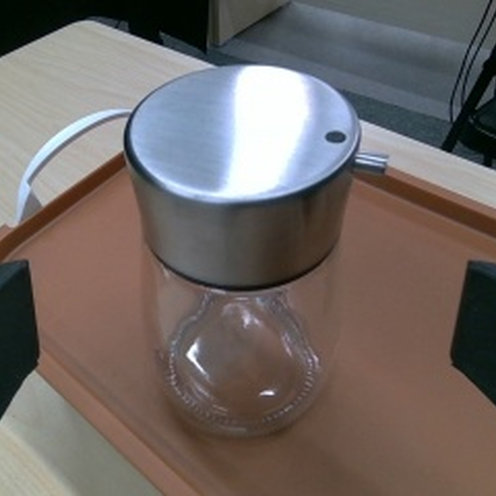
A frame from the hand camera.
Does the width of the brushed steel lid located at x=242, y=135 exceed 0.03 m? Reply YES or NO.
YES
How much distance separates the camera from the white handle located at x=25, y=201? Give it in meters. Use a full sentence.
Looking through the camera, the white handle located at x=25, y=201 is about 0.214 m away.
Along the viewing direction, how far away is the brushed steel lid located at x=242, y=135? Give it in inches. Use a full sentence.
The brushed steel lid located at x=242, y=135 sits 3.8 in from the camera.
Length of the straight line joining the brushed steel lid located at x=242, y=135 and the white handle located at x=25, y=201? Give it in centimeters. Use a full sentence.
The direct distance between the brushed steel lid located at x=242, y=135 and the white handle located at x=25, y=201 works out to 15.1 cm.
